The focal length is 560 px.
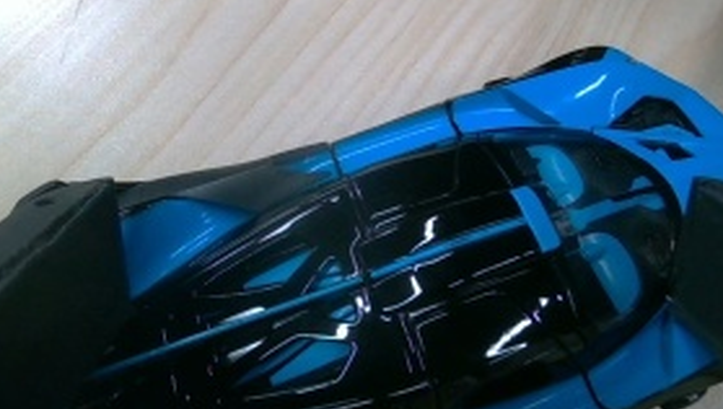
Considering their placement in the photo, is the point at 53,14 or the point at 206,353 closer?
the point at 206,353

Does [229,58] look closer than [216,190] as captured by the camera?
No

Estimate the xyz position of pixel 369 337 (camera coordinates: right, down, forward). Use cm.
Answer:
(0.1, 1.8, 7.9)

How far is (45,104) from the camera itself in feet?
0.46

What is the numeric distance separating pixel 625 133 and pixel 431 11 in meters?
0.07

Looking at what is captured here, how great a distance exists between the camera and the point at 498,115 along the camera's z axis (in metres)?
0.11

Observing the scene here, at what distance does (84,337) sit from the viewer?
0.07m

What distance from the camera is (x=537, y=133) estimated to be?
4.23 inches

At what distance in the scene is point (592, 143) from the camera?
0.351ft

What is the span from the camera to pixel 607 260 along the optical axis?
95mm

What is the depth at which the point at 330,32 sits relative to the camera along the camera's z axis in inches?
5.89

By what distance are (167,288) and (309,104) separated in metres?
0.07

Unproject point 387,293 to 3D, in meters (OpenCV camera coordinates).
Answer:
(0.004, 0.013, 0.081)

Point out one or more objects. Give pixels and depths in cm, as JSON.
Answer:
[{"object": "car", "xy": [571, 112], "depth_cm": 11.1}]

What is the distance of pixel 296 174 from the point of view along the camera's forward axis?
0.297 ft

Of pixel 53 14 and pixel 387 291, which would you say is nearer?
pixel 387 291

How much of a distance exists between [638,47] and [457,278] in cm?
10.3

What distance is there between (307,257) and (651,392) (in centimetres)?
5.8
